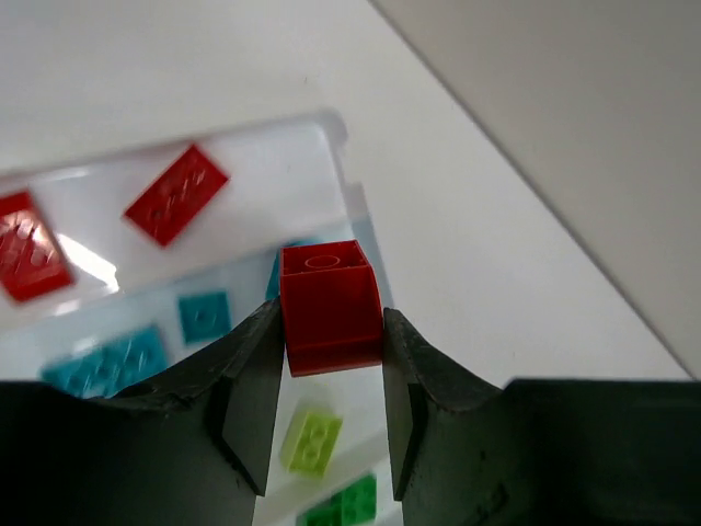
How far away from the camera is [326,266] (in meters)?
0.170

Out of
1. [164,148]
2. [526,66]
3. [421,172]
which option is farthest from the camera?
[421,172]

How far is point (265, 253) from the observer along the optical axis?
31.3cm

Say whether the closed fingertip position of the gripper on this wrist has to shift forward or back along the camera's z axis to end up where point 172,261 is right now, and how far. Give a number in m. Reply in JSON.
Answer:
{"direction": "forward", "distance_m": 0.137}

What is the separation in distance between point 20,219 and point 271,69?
0.188 m

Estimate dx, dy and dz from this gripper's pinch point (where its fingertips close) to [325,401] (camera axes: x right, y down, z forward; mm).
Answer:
(-13, 90, 191)

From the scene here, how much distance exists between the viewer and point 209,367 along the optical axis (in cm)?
8.9

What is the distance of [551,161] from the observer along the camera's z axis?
0.382 m

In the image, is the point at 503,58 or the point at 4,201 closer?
the point at 4,201

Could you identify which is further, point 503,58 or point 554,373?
point 554,373

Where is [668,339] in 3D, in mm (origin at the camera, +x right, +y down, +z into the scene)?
(394, 89, 526)

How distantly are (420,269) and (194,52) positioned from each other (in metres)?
0.239

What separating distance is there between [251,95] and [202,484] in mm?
287

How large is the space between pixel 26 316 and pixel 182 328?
0.088 meters

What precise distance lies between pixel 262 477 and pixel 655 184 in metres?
0.363

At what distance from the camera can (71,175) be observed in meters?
0.259

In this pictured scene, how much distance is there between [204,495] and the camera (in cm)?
7.2

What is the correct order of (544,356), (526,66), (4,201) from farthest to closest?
(544,356)
(526,66)
(4,201)

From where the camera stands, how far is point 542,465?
3.2 centimetres

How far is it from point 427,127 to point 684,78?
0.178m

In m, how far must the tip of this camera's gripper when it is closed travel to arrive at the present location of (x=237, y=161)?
0.192

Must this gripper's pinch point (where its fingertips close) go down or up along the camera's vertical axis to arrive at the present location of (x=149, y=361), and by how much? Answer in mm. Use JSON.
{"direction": "down", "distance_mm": 42}

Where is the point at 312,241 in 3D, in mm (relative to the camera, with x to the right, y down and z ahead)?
(-29, -19, 328)

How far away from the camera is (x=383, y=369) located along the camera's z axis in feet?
0.455

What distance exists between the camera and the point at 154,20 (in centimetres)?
27.7

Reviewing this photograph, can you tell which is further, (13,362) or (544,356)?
(544,356)

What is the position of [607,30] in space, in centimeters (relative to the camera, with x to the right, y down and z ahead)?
(15.4, -14.2, 25.6)
